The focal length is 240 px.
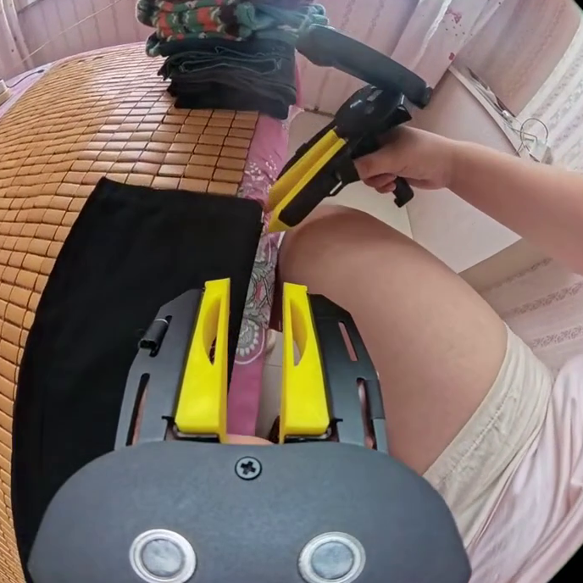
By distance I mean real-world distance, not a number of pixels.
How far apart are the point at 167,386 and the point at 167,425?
0.52 inches

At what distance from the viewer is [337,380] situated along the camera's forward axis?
0.078 metres

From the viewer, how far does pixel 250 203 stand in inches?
12.94

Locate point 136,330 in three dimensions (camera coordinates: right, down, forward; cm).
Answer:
(-18.4, 4.9, 24.3)

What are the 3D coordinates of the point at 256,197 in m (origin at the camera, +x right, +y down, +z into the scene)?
(-0.052, -0.147, 0.350)

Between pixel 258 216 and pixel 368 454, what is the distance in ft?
1.035

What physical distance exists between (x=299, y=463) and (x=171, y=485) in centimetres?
3.0

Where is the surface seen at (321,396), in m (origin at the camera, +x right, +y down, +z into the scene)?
(0.010, 0.033, 0.072)

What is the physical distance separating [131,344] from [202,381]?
0.233 metres

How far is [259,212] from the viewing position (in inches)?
12.81

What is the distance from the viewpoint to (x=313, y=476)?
0.046m

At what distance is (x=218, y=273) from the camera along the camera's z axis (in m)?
0.285

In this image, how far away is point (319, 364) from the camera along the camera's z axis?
3.25 inches

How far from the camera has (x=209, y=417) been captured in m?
0.061

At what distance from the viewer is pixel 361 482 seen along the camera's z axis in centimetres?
4.6

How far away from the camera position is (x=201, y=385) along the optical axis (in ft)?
0.225
